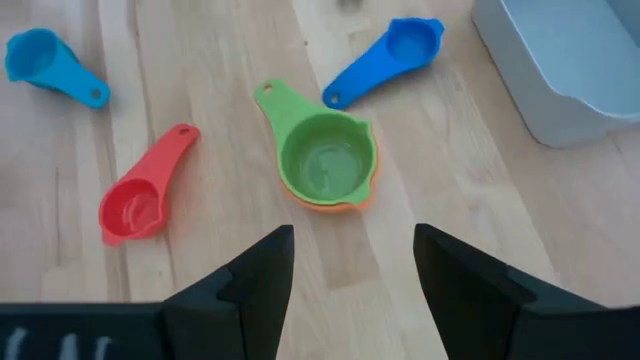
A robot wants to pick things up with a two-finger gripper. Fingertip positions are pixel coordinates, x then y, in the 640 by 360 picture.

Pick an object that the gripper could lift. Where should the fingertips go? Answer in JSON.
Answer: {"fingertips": [[369, 41], [398, 92]]}

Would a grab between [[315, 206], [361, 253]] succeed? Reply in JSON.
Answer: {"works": false, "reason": "finger_hits_object"}

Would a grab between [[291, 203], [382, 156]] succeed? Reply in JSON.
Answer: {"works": true}

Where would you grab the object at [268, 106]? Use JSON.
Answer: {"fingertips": [[291, 201], [381, 152]]}

